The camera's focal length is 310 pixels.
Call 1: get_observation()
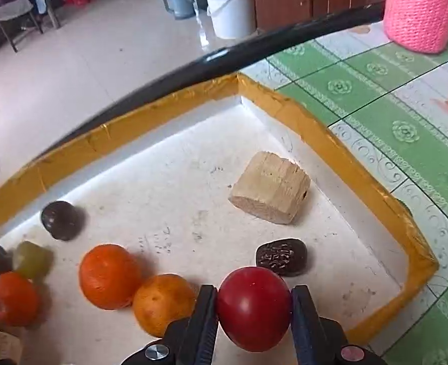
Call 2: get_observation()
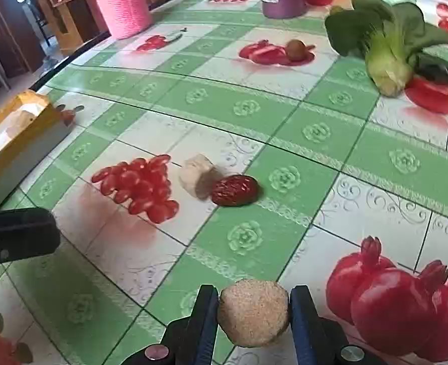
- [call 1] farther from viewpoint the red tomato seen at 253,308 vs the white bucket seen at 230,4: the white bucket
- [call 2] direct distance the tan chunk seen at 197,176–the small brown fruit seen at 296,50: 18.6cm
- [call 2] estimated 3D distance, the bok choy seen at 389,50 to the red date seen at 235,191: 18.7cm
